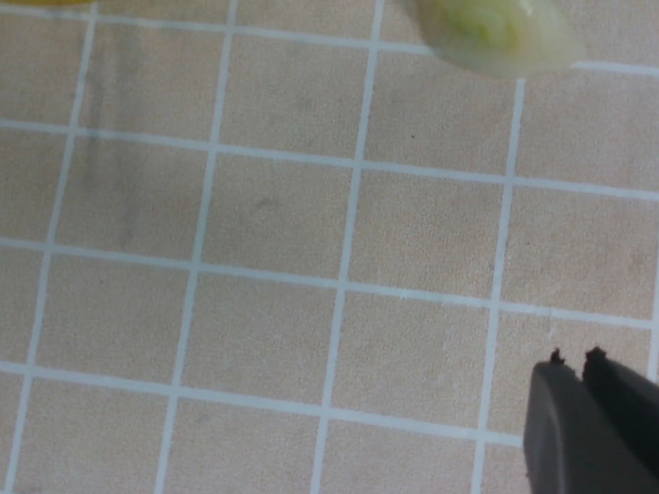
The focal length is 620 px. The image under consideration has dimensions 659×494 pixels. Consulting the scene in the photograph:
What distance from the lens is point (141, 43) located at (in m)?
0.212

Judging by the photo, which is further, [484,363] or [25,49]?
[25,49]

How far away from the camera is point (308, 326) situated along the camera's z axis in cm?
19.5

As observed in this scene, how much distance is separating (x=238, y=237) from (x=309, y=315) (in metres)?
0.034

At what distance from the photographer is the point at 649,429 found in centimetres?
8.8

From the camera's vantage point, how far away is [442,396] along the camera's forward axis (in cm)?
18.9

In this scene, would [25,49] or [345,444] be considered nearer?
[345,444]

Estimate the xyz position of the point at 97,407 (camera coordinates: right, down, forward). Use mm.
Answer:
(-73, 51, 197)

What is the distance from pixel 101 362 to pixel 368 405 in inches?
3.38

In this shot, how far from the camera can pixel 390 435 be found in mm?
189

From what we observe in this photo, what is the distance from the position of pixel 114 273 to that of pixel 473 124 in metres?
0.125

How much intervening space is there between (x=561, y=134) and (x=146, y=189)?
0.441 ft

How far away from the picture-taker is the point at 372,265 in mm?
196

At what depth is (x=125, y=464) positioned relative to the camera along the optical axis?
0.194 m

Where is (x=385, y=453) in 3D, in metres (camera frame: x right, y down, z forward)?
(0.017, 0.063, 0.188)

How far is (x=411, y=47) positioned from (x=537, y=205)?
0.215ft

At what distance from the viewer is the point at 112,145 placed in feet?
0.682

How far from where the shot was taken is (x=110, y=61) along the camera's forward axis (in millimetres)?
212

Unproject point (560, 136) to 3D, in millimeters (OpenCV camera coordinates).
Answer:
(73, -35, 197)

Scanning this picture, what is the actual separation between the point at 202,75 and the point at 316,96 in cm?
3.9
